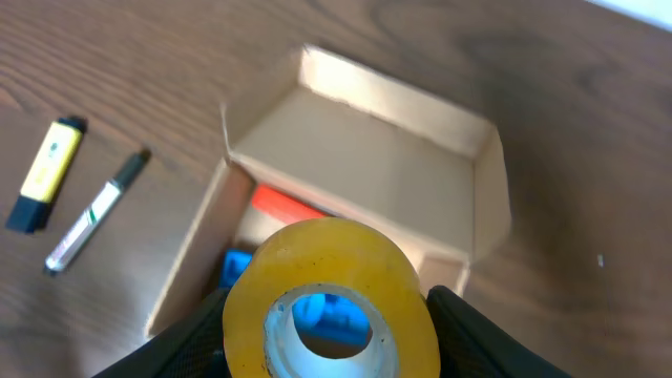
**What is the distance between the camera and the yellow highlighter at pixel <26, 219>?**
0.322 m.

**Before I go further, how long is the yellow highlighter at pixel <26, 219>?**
0.121 m.

